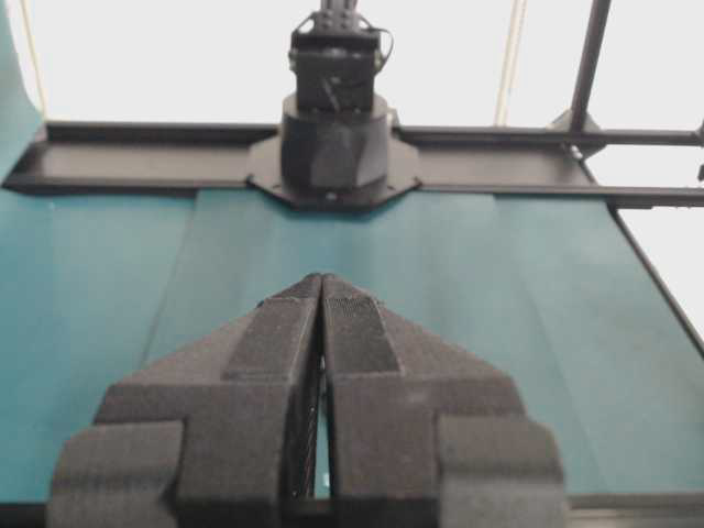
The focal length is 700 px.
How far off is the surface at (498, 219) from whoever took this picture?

Approximately 29.1 inches.

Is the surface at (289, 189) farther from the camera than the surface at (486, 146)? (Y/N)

N.

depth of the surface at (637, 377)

Approximately 20.4 inches.

